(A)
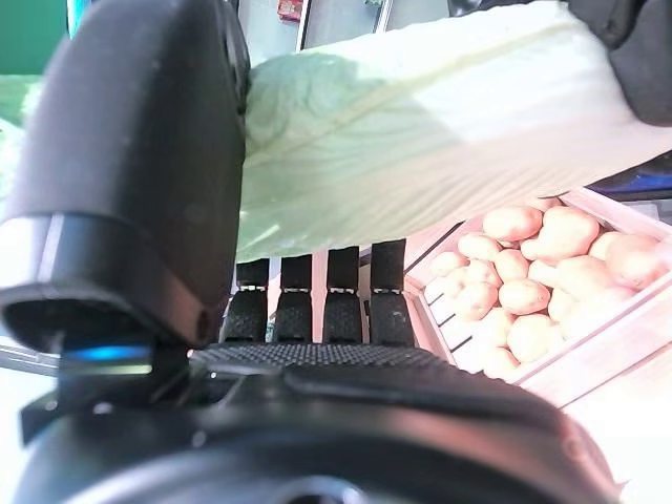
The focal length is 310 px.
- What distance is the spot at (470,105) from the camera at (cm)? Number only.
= 9.7
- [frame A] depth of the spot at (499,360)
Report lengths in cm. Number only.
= 47.4
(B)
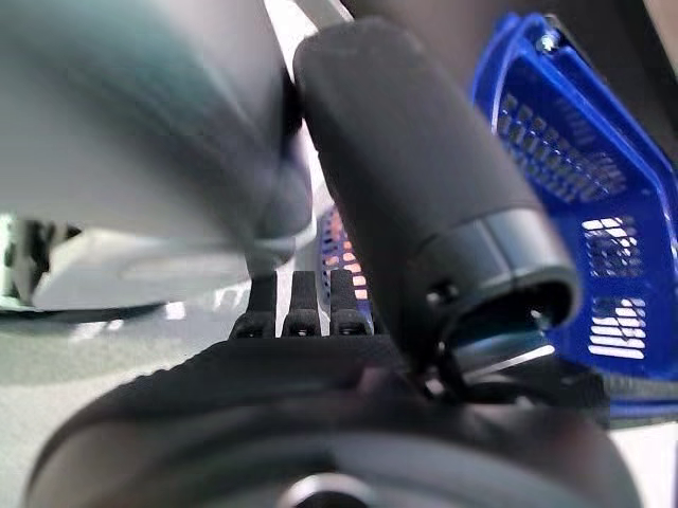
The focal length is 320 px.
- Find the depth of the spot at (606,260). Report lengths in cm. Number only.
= 48.7
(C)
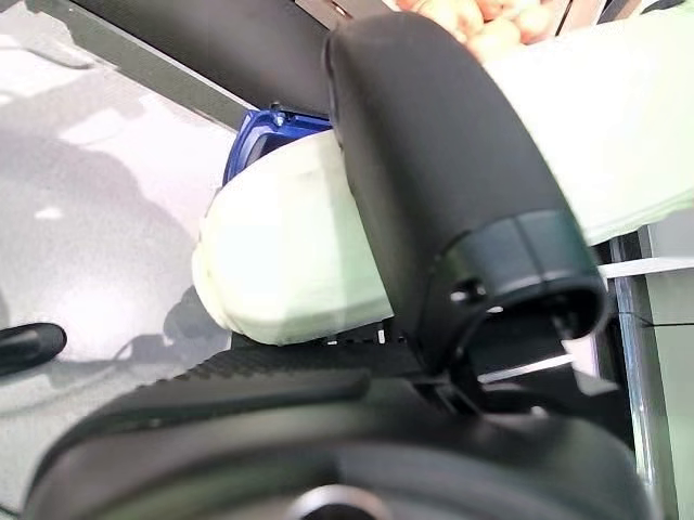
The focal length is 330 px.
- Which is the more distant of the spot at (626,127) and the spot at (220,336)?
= spot at (220,336)
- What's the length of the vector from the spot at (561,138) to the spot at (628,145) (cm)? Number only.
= 1.8
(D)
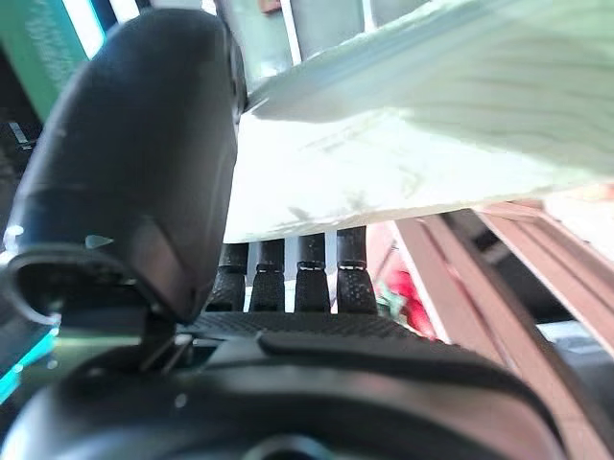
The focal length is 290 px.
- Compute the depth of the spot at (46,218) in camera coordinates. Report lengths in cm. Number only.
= 4.3
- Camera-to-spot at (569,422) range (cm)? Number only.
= 24.1
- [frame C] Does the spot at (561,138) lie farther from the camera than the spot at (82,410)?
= Nope
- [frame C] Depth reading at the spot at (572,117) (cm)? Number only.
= 9.3
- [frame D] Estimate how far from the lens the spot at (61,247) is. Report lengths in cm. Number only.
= 4.3
